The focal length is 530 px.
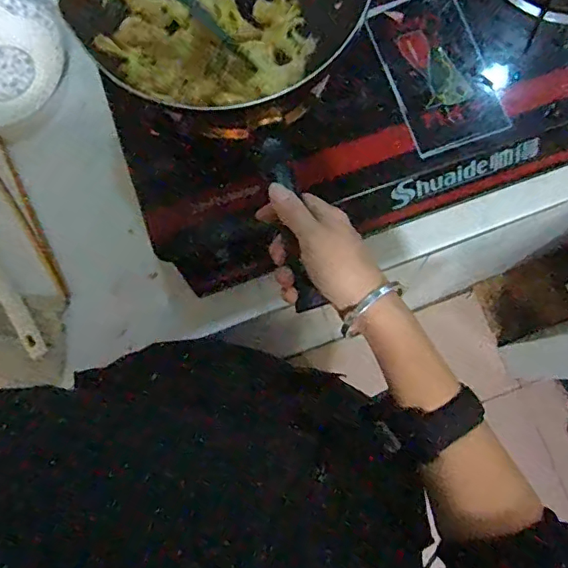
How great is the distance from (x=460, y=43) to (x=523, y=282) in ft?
2.669

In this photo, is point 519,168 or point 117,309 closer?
point 519,168

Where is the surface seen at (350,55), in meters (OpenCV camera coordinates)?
(0.074, -0.250, 0.562)

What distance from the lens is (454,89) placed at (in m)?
0.556

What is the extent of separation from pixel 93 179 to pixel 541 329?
98.3 centimetres

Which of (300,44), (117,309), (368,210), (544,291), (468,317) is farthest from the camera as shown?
(468,317)

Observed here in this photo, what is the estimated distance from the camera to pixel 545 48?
54.7 cm

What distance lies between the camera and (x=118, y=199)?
2.272 feet

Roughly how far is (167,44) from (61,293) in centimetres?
33.0

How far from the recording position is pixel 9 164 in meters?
0.703

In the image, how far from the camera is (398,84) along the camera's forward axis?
560mm

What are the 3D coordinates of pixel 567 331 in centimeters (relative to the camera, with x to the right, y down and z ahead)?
(62.9, 10.2, 110.3)

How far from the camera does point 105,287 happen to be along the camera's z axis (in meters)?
0.672

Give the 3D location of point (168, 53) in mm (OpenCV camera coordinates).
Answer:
(-106, -219, 508)

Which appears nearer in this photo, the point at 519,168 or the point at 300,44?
the point at 300,44

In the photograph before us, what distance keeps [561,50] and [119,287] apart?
0.580 meters

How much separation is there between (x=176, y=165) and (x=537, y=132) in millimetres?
396

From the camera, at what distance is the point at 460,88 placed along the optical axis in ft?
1.821

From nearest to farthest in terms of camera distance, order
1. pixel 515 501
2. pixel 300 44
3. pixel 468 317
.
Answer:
pixel 515 501, pixel 300 44, pixel 468 317

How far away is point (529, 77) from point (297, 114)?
260mm

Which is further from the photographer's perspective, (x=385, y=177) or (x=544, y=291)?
(x=544, y=291)

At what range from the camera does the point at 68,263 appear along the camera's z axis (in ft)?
2.246

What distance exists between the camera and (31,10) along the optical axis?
0.709m
